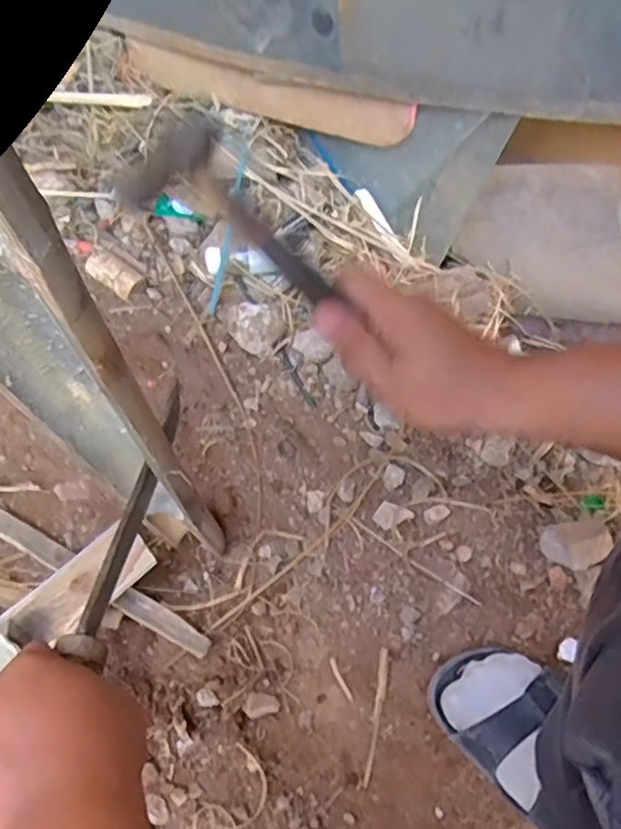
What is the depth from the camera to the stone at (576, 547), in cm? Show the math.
Opposite edges: (538, 543), (613, 543)
Physical span parallel to the image plane ≈ 7.4 cm
Apparent span = 613 − 538 = 75 px
Focal length ≈ 650 px
Depth = focal length × physical span / apparent span = 650 × 7.4 / 75 = 64.1 cm
